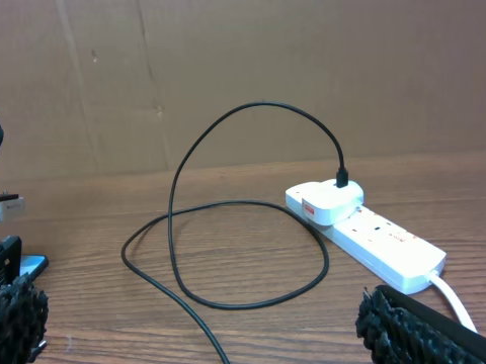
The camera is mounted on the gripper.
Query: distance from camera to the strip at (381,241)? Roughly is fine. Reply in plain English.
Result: About 36 centimetres from the camera.
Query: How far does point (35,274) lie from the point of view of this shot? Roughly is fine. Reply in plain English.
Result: Estimated at 38 centimetres.
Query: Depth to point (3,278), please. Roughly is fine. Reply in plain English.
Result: Approximately 32 centimetres.
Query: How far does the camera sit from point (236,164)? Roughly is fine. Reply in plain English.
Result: Estimated at 64 centimetres.
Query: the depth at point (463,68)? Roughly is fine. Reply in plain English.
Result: That's 56 centimetres.
